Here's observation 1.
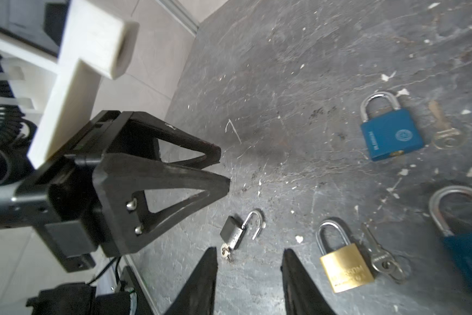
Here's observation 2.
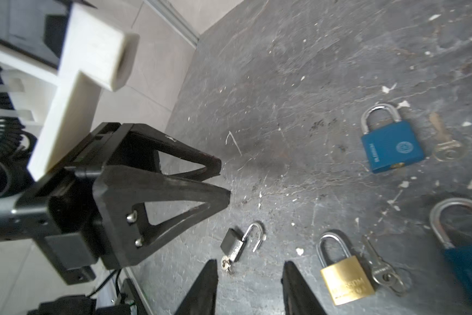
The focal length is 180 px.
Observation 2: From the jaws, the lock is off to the right as seen in the photo.
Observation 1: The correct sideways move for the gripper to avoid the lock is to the left.
